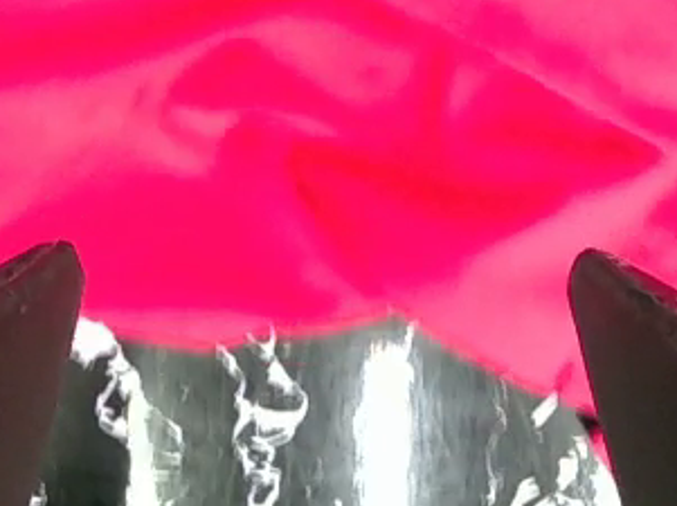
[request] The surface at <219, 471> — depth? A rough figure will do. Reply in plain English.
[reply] 34 cm.
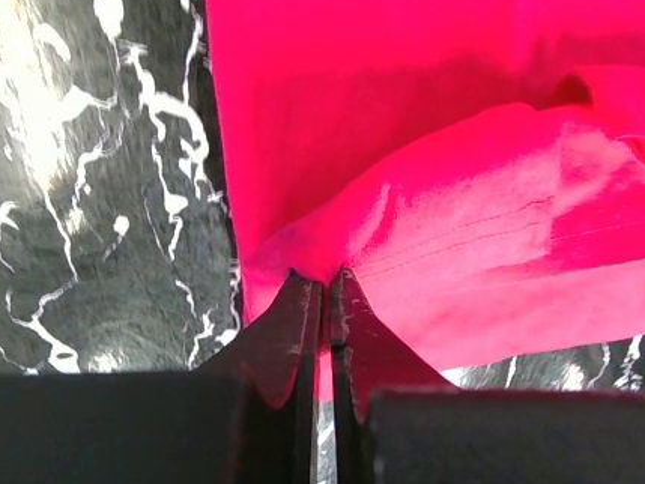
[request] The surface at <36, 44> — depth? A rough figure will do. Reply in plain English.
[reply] 18 cm.
